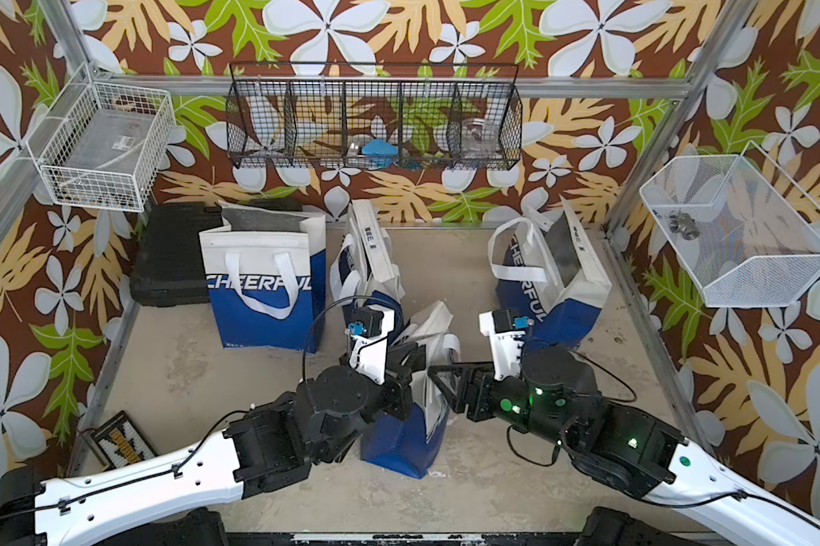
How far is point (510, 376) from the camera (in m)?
0.618
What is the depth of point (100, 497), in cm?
43.9
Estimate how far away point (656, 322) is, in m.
1.101
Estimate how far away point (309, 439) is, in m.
0.499
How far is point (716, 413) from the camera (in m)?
0.911
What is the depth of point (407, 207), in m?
1.231
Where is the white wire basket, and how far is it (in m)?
(103, 155), 0.858 m
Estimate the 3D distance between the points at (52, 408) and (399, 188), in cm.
85.7
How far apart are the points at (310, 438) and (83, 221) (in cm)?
72.3
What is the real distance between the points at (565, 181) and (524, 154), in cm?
14.2
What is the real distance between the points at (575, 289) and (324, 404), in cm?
56.8
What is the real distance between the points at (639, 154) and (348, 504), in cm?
99.1
